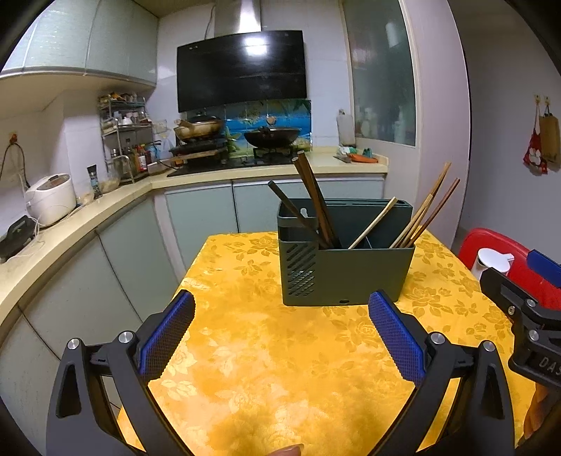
Looking at point (419,109) and point (315,84), the camera sits closer to point (419,109).
Point (419,109) and point (424,259) sit about 57.2cm from each other.
Measured from the camera, point (357,112) is 122.6cm away.
As for point (424,259) and point (180,115), the farther away is point (180,115).
From the viewpoint of this photo, point (330,51) is 109.5cm away.
Relative to the camera, point (254,142) sits at a depth of 109.8cm.
